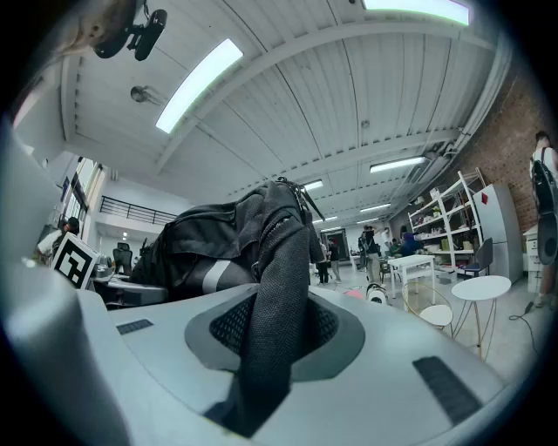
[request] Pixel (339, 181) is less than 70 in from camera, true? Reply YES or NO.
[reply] NO
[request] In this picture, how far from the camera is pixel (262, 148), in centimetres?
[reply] 209.3 cm
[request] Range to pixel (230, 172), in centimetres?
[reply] 261.8 cm
